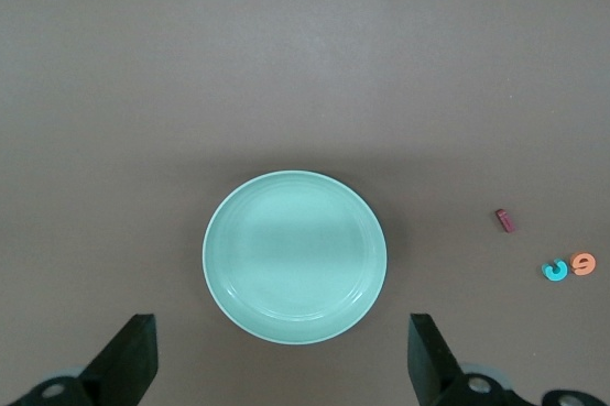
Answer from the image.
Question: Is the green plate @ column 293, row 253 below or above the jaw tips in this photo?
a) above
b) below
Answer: a)

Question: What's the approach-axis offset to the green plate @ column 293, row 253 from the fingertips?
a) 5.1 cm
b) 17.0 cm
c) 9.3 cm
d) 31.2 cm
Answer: d)

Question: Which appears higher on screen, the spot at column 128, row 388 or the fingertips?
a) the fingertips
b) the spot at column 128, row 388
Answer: a)

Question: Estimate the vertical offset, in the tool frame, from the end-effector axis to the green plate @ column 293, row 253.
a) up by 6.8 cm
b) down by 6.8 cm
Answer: b)

